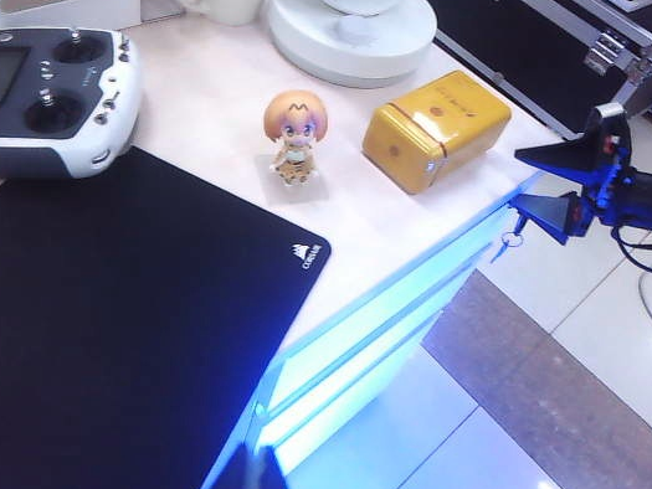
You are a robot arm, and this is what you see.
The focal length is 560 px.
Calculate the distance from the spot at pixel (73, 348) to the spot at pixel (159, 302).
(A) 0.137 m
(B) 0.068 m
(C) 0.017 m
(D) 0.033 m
(B) 0.068 m
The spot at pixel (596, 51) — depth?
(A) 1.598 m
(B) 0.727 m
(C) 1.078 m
(A) 1.598 m
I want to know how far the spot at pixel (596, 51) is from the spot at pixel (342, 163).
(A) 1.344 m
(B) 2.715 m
(A) 1.344 m
